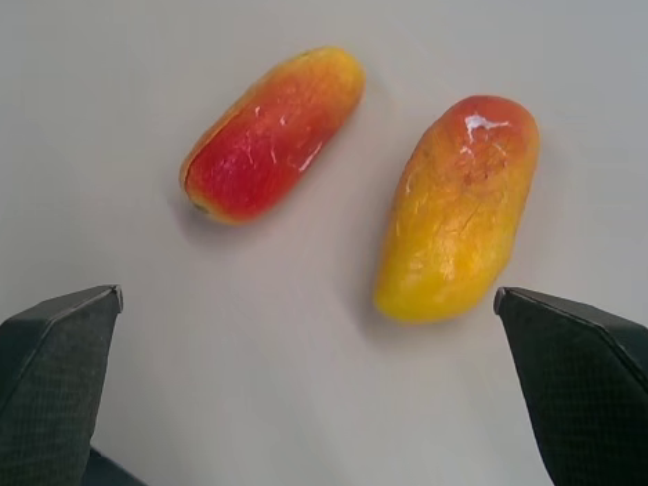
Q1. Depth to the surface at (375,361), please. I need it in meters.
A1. 0.247 m.

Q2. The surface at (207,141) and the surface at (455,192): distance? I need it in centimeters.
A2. 11.1 cm.

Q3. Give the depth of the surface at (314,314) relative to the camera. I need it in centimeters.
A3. 25.9 cm.

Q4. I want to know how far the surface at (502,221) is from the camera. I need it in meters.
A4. 0.226 m.

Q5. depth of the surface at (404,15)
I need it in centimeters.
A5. 33.6 cm.

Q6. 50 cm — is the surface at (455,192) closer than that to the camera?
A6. Yep.

